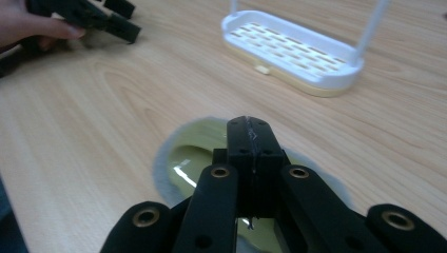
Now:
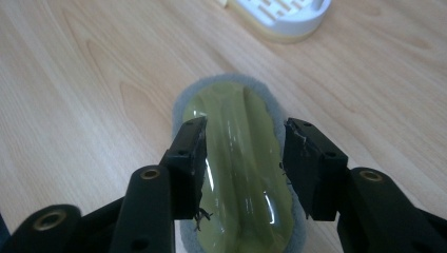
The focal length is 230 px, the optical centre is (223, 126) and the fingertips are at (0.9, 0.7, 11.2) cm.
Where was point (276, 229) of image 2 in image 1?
out of view
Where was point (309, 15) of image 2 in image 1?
[348, 70]
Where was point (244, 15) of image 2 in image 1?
[286, 77]
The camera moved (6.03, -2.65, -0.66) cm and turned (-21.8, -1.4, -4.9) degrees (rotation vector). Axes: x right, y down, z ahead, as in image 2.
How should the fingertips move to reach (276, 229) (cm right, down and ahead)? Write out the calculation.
Same point in image 1: out of view, so can't triangulate
Depth ≈ 12.5 cm
Right of the camera = (x - centre x) × depth / focal length = (276 - 223) × 12.5 / 230 = 2.9 cm
Down from the camera = (y - centre y) × depth / focal length = (229 - 126) × 12.5 / 230 = 5.6 cm
Offset = (right, down, depth) - fingertips = (2.9, 5.6, 12.5) - (0.9, 0.7, 11.2) = (2.0, 4.9, 1.3) cm
If I closed now, would that point be between the fingertips? no
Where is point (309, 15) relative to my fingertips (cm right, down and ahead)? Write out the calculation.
Same point in image 1: (348, 70)
Lens distortion: small
Corrected for the turn = (348, 70) rotated by (21.8, 1.4, 4.9) degrees = (389, -25)
Parallax in x = 389 - 309 = 80 px
Pixels from centre = 389 - 223 = 166 px
Depth = (focal length × move right - pixels from centre × move ahead) / parallax = (230 × 6.03 - 166 × (-0.66)) / 80 = (1386.9 - (-109.56)) / 80 = 1496.46 / 80 = 18.7 cm
Right of the camera = (x - centre x) × depth / focal length = (309 - 223) × 18.7 / 230 = 7.0 cm
Down from the camera = (y - centre y) × depth / focal length = (15 - 126) × 18.7 / 230 = -9.0 cm
Offset = (right, down, depth) - fingertips = (7.0, -9.0, 18.7) - (0.9, 0.7, 11.2) = (6.1, -9.7, 7.5) cm
If I closed now, would that point be between the fingertips? no
